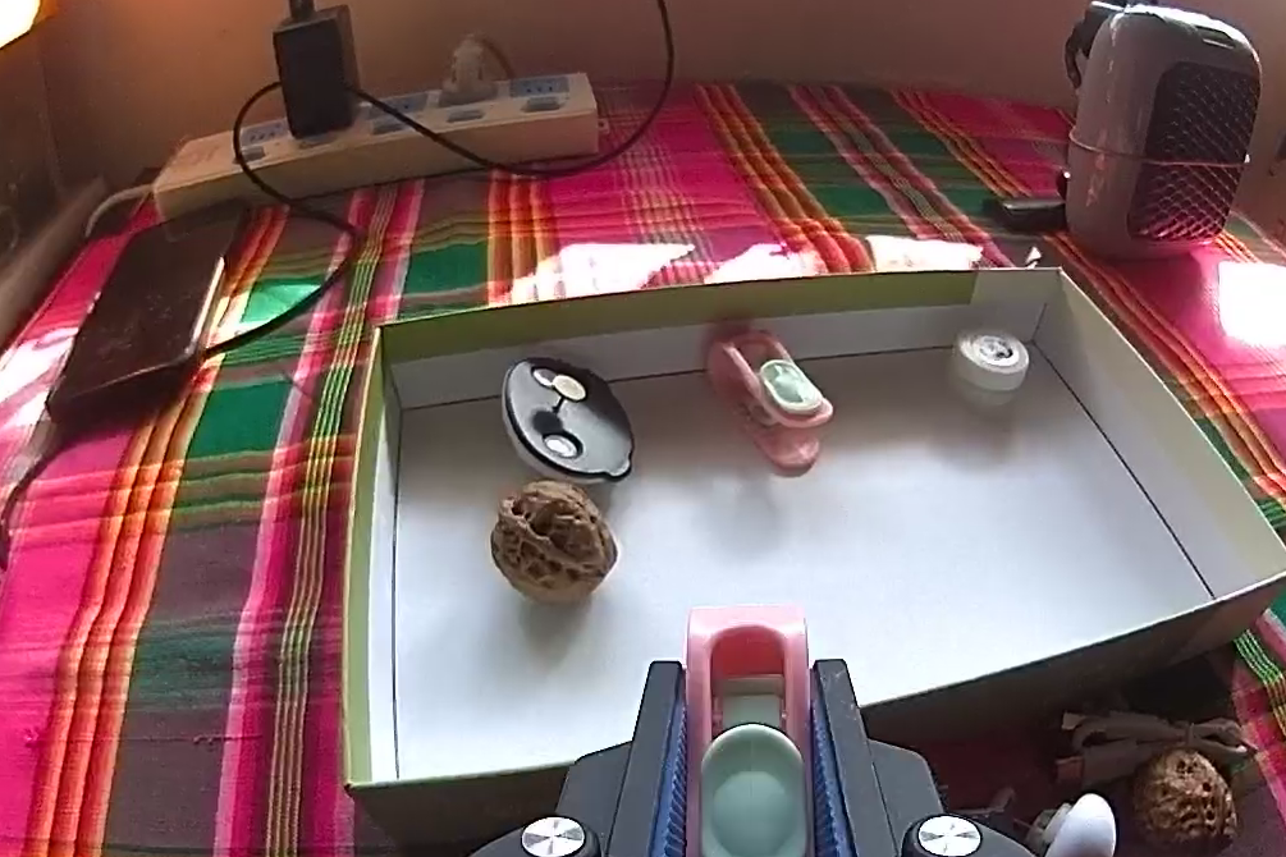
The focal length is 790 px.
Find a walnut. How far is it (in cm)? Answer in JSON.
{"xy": [554, 546], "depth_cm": 18.4}
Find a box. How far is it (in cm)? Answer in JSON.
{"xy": [1052, 546], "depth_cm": 22.7}
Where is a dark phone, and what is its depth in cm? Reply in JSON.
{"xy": [128, 362], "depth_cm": 23.6}
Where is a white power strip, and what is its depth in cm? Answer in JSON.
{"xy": [534, 119], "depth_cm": 36.9}
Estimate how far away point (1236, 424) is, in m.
0.282
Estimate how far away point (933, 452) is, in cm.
24.9
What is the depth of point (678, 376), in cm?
26.2
